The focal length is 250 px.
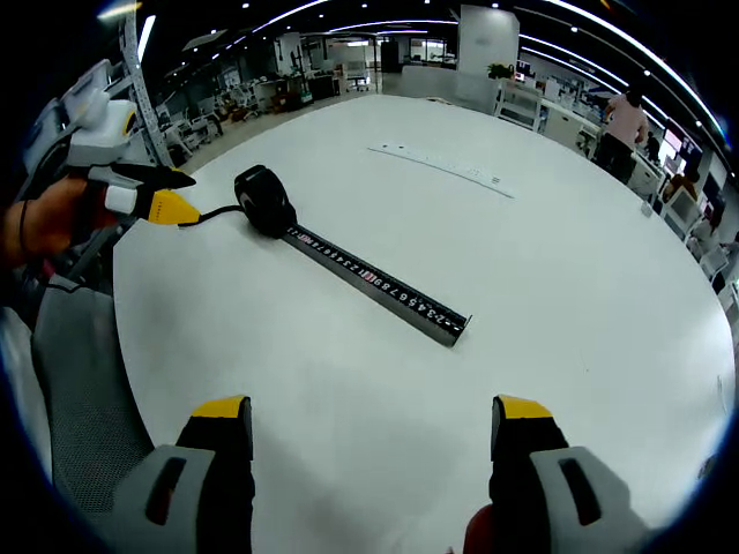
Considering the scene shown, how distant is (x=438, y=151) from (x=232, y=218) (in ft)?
1.36

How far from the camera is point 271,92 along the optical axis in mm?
3604

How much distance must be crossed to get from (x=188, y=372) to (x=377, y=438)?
202 millimetres

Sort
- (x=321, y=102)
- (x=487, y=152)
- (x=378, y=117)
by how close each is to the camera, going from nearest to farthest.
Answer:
(x=487, y=152)
(x=378, y=117)
(x=321, y=102)

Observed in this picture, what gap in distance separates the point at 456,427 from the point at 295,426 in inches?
5.16

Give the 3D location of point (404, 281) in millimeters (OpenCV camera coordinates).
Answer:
(31, -5, 251)

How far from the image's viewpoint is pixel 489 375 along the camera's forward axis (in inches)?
7.39

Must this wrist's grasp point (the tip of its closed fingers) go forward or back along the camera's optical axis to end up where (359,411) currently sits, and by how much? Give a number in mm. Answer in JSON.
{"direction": "forward", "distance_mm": 51}

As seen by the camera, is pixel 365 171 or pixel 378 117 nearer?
pixel 365 171

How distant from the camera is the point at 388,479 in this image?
14.3cm

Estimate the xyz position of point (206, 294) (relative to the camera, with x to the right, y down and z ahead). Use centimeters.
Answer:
(-20.7, 1.1, 24.9)

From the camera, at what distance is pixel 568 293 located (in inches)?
9.11

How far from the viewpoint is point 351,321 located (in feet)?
0.74

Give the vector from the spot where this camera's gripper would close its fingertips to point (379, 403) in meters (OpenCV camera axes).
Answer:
(0.000, 0.033, 0.055)

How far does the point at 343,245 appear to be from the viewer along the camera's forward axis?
28.4 centimetres

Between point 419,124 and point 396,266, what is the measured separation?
1.754 ft

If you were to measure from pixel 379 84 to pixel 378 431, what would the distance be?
604.0 centimetres

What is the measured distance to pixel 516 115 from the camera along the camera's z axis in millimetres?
1921

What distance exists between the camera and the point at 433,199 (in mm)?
335

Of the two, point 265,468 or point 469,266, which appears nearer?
point 265,468

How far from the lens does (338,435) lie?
0.541ft

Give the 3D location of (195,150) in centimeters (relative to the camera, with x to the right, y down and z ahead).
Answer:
(-323.6, -244.8, 302.7)

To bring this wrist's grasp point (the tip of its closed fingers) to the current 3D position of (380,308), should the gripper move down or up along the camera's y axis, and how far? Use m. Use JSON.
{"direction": "up", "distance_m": 0.040}

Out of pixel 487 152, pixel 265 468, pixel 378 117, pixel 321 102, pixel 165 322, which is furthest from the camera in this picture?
pixel 321 102

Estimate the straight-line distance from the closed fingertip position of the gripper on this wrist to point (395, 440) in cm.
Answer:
7.0

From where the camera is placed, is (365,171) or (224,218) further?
(365,171)

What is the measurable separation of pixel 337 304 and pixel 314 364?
64mm
